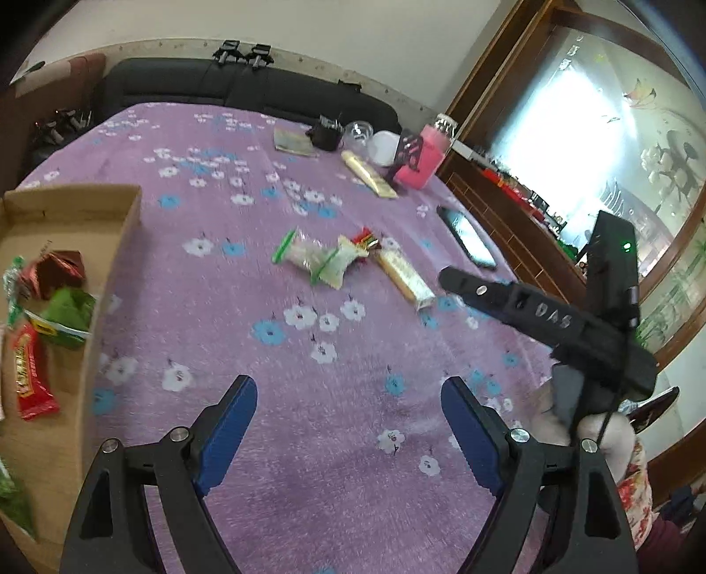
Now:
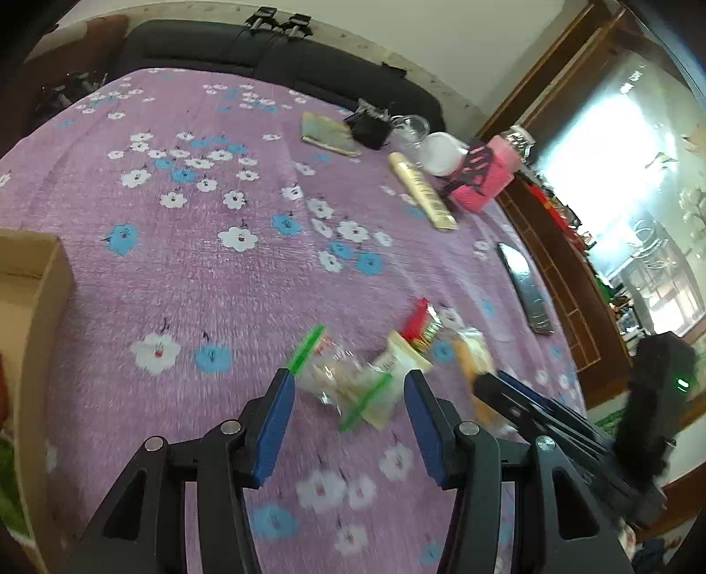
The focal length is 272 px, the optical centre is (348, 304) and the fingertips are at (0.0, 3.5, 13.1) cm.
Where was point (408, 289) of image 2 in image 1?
[355, 226]
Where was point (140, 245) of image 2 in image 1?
[181, 203]
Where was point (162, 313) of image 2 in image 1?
[200, 229]
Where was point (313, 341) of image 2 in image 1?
[291, 236]
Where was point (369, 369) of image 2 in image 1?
[327, 249]
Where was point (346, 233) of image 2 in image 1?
[309, 197]
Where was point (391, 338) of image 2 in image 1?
[340, 239]
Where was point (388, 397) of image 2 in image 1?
[339, 264]
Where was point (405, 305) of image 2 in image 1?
[352, 232]
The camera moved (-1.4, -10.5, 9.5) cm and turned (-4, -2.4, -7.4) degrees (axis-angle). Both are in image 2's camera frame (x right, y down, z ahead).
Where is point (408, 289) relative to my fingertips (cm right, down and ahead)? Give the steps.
Match in image 1: (355, 226)
Lens distortion: small
Without the rotation = (355, 226) rotated by (4, 2.4, 7.4) degrees = (378, 207)
Parallax in y = 207 − 289 = -82 px
Pixels from centre = 207 − 304 = -97 px
Depth = (focal length × move down − pixels from centre × move ahead) / parallax = (272 × (-10.5) − (-97) × 9.5) / (-82) = (-2856 − (-921.5)) / (-82) = -1934.5 / (-82) = 23.6 cm
Right of the camera = (x − centre x) × depth / focal length = (408 − 348) × 23.6 / 272 = 5.2 cm
Down from the camera = (y − centre y) × depth / focal length = (289 − 304) × 23.6 / 272 = -1.3 cm
From the fingertips = (right, down, depth) − fingertips = (5.2, -1.3, 23.6) − (0.0, 3.5, 13.1) = (5.2, -4.8, 10.5) cm
Between the fingers? no
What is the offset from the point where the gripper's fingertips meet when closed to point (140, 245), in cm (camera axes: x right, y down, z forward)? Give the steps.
Match in image 1: (181, 203)
Lens distortion: too large to triangulate
Depth ≈ 13.3 cm
Right of the camera ≈ -13.4 cm
Down from the camera ≈ -3.8 cm
From the fingertips = (right, down, depth) − fingertips = (-13.4, -3.8, 13.3) − (0.0, 3.5, 13.1) = (-13.4, -7.3, 0.2) cm
Between the fingers? no
